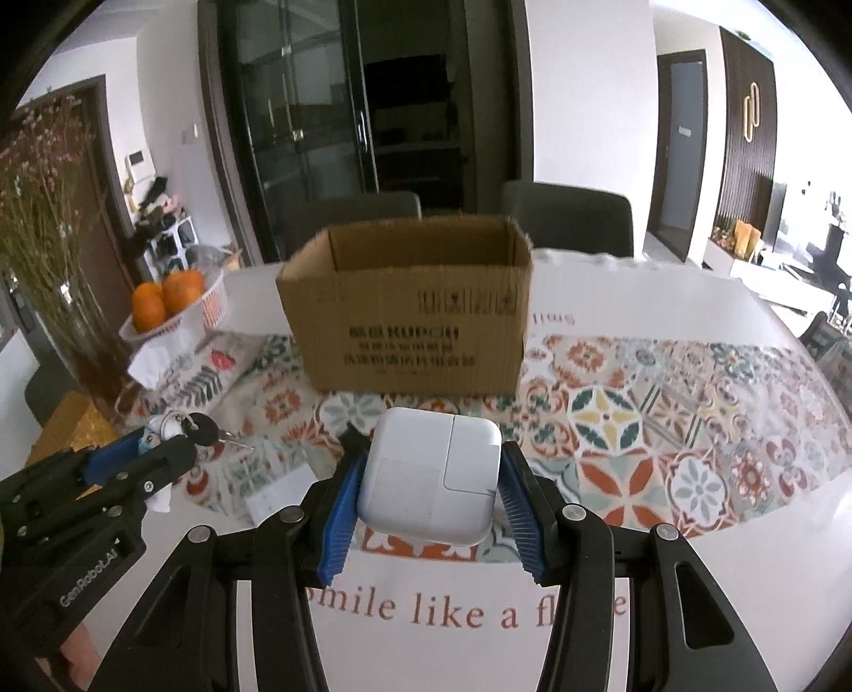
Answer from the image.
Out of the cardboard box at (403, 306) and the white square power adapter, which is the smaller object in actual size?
the white square power adapter
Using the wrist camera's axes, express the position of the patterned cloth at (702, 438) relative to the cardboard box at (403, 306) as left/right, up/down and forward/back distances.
right by 0.328 metres / down by 0.132 metres / back by 0.007 metres
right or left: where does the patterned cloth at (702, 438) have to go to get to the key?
left
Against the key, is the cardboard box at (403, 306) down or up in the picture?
up
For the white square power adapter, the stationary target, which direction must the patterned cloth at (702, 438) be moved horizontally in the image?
left
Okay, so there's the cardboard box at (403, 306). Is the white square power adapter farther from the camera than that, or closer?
closer
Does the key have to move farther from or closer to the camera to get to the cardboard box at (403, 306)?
farther
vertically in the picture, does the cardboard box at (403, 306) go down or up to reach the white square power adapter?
down
